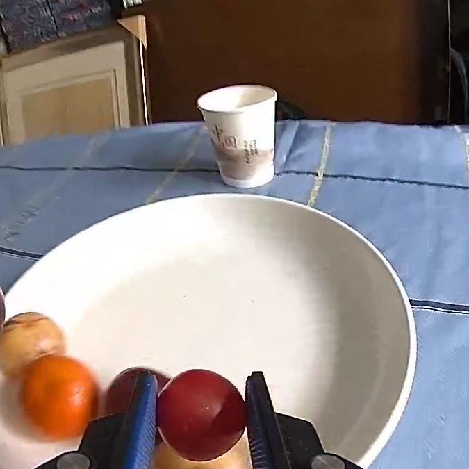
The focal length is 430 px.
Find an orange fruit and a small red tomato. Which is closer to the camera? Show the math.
Orange fruit: at (58, 387), depth ≈ 20.0 cm
Small red tomato: at (201, 409), depth ≈ 11.7 cm
Depths: 11.7 < 20.0
Closer: small red tomato
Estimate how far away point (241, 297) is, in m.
0.285
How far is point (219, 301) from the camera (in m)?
0.286
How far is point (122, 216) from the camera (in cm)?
32.8
